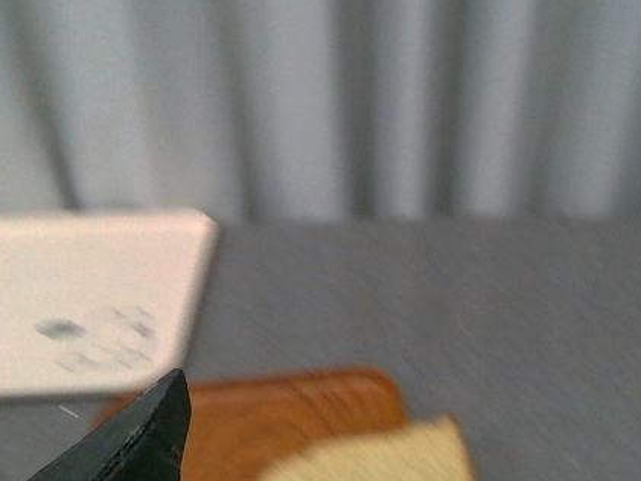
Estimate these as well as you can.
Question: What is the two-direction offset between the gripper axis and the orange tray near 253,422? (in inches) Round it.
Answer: 4 in to the left, 10 in down.

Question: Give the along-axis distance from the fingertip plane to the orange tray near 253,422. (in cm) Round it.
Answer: ~23 cm.

